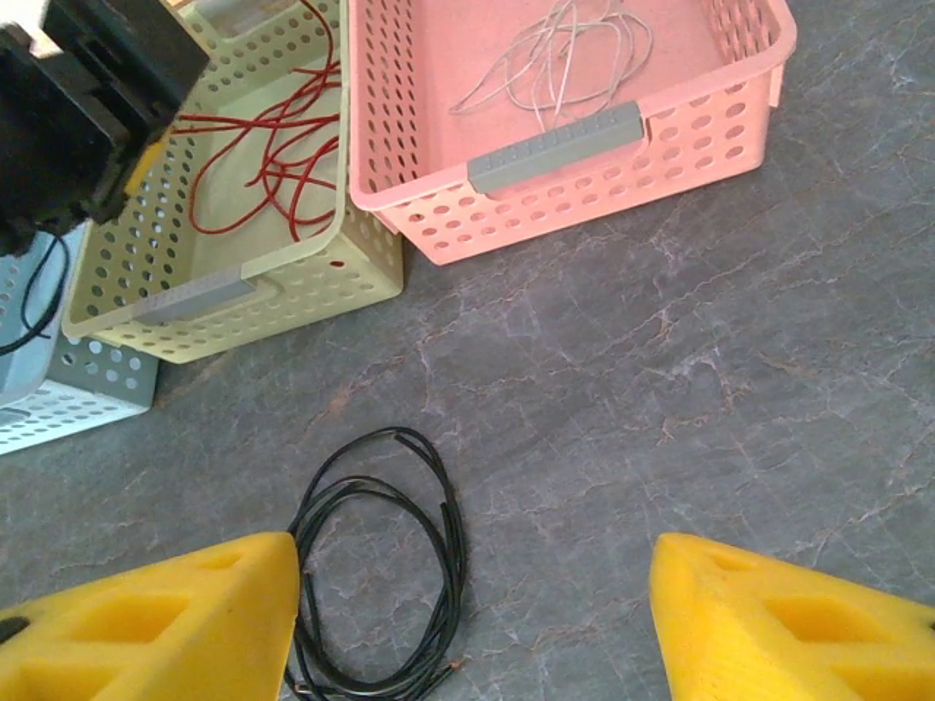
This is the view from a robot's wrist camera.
State which side of the image the black coil at x=387, y=571 should be moved toward to align with the gripper. right
Horizontally in the photo, is the path from the pink basket at x=585, y=190 to the black coil at x=387, y=571 to the right or to the left? left
Compared to the black coil at x=387, y=571, which way vertically is the pink basket at x=585, y=190 in the image, down or up? up
